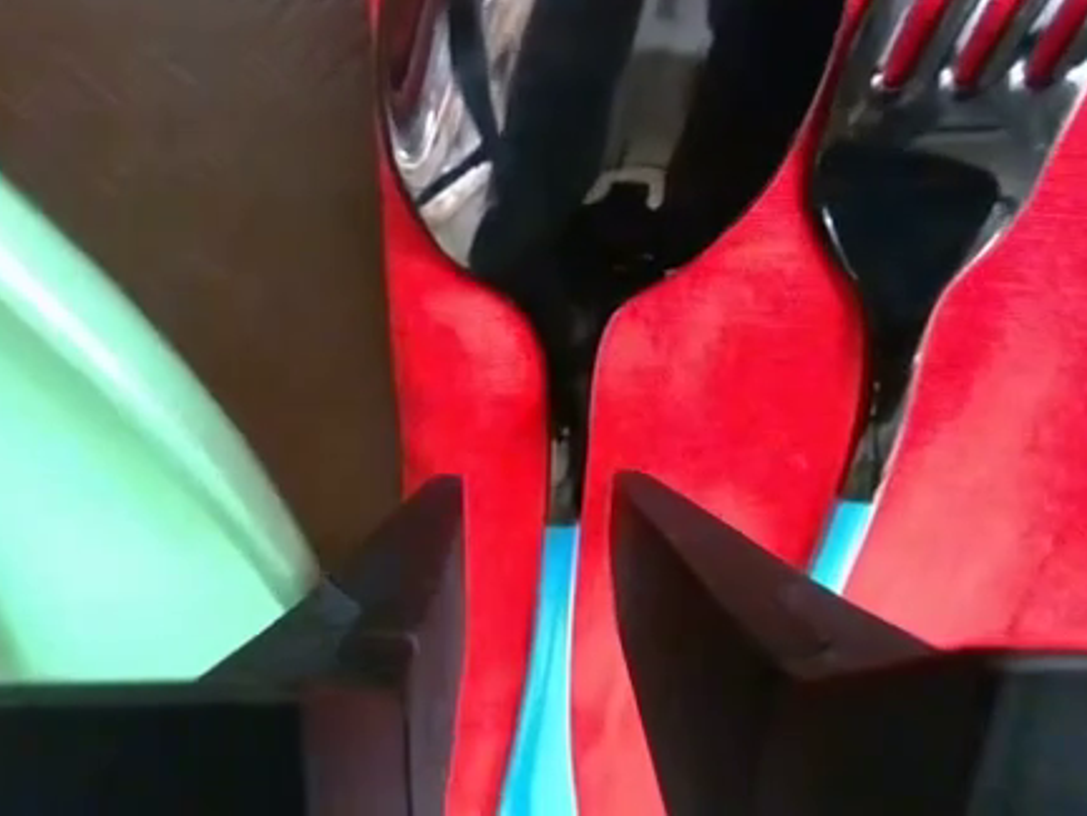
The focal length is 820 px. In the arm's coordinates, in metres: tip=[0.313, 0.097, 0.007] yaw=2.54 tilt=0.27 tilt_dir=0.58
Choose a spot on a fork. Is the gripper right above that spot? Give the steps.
Fork: pixel (944, 109)
Spot straight below the gripper: (533, 482)
Gap right in the picture ≈ 0.042 m
Gap up in the picture ≈ 0.050 m
Picture right, in the arm's axes = (cos(yaw), sin(yaw)) = (cos(2.54), sin(2.54)) = (-0.824, 0.566)
Picture up, in the arm's axes = (-sin(yaw), cos(yaw)) = (-0.566, -0.824)
Move = gap right * picture right + gap up * picture up = 0.042 * (-0.824, 0.566) + 0.050 * (-0.566, -0.824) = (-0.063, -0.017) m
New position = tip + move = (0.313, 0.097) + (-0.063, -0.017) = (0.250, 0.080) m
Length of the move = sqrt((-0.063)^2 + (-0.017)^2) = 0.065 m
Lined up (within 0.02 m)? 0.065 >= 0.02, so no
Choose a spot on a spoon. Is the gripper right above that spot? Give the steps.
Spoon: pixel (605, 137)
Spot straight below the gripper: (533, 482)
Gap right in the picture ≈ 0.005 m
Gap up in the picture ≈ 0.047 m
Picture right, in the arm's axes = (cos(yaw), sin(yaw)) = (cos(2.54), sin(2.54)) = (-0.824, 0.566)
Picture up, in the arm's axes = (-sin(yaw), cos(yaw)) = (-0.566, -0.824)
Move = gap right * picture right + gap up * picture up = 0.005 * (-0.824, 0.566) + 0.047 * (-0.566, -0.824) = (-0.031, -0.036) m
New position = tip + move = (0.313, 0.097) + (-0.031, -0.036) = (0.282, 0.061) m
Length of the move = sqrt((-0.031)^2 + (-0.036)^2) = 0.048 m
Lined up (within 0.02 m)? 0.048 >= 0.02, so no
